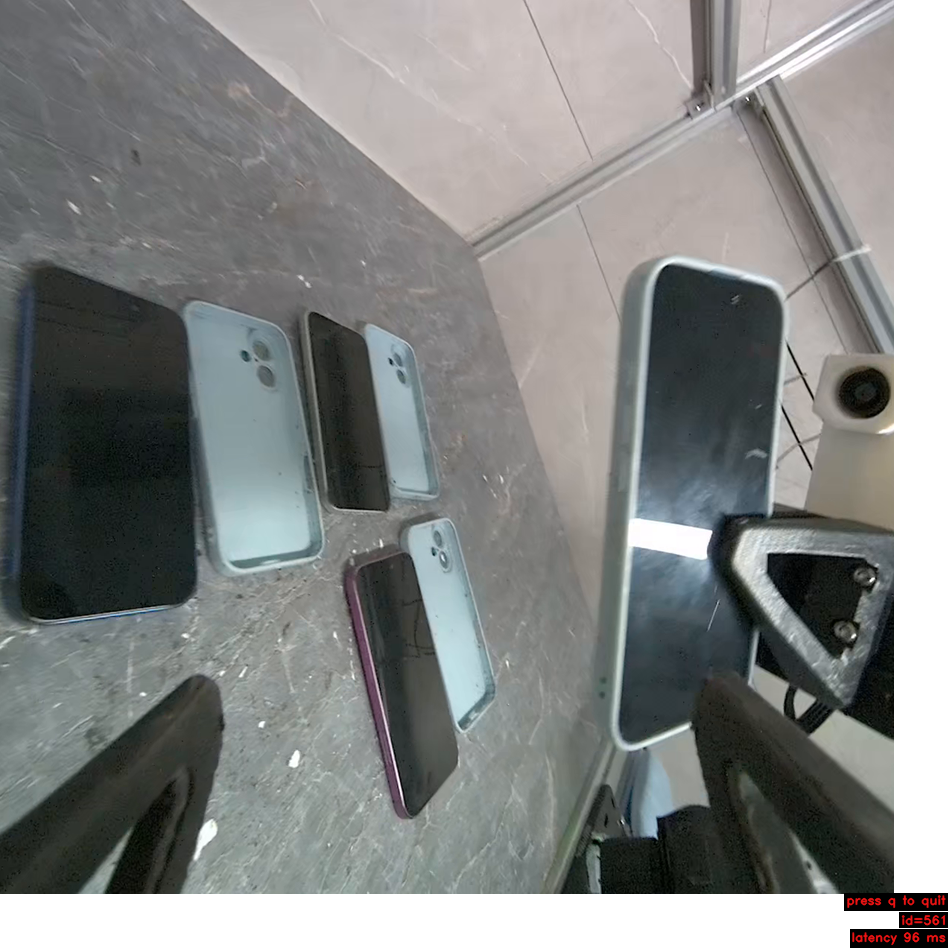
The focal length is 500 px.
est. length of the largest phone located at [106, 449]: 5.7 in
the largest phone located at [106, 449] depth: 8.8 in
